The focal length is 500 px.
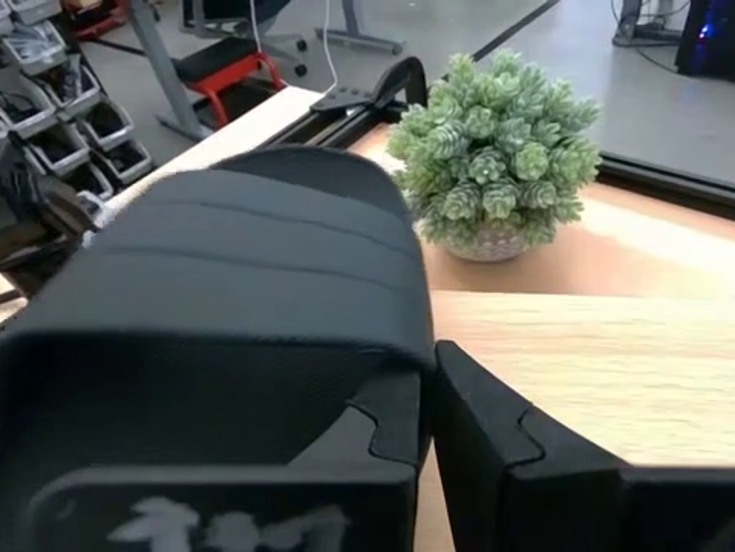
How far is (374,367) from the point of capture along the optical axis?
0.092 metres

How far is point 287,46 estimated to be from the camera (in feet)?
9.752

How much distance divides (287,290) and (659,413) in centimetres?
11.1

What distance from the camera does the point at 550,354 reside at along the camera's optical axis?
0.157 m

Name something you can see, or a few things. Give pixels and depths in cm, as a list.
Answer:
- strap (250,262): 10.3 cm

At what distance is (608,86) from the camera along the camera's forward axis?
2.131m

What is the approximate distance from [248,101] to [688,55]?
1.986 m

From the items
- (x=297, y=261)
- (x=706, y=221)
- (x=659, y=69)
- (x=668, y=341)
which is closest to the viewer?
(x=297, y=261)

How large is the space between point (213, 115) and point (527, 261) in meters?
2.244

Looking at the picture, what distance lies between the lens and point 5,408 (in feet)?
0.325

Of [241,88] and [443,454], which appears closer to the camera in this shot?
[443,454]

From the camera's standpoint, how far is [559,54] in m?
2.408

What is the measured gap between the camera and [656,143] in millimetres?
1793

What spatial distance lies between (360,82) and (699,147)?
5.175ft

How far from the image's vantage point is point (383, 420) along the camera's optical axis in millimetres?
67

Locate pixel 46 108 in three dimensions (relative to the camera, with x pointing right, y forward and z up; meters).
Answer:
(-1.094, 1.681, 0.572)

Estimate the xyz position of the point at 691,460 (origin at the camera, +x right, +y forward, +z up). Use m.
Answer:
(0.085, 0.126, -0.048)

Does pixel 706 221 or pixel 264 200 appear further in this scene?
pixel 706 221
